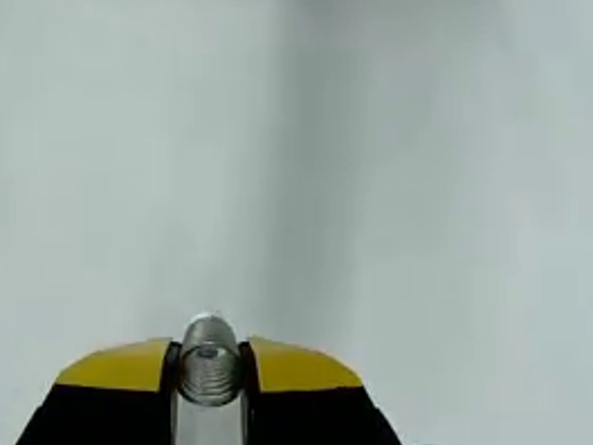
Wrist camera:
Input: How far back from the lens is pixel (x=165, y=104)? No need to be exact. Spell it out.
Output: two hundred fifty-two millimetres
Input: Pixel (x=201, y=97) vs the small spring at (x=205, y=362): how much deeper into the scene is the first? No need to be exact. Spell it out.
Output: one hundred forty-four millimetres
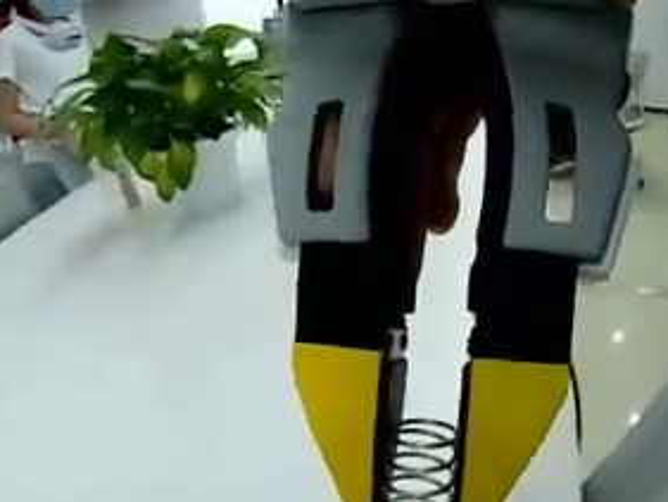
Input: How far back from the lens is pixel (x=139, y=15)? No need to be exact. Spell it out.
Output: five thousand five hundred forty millimetres
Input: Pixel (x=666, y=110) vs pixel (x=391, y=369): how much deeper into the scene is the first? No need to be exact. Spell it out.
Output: four thousand one hundred sixty-six millimetres
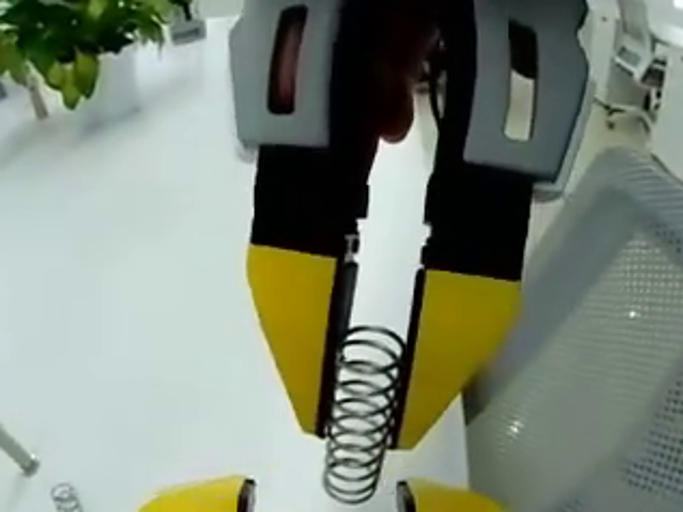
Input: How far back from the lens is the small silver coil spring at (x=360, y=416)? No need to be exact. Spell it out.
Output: one hundred four millimetres
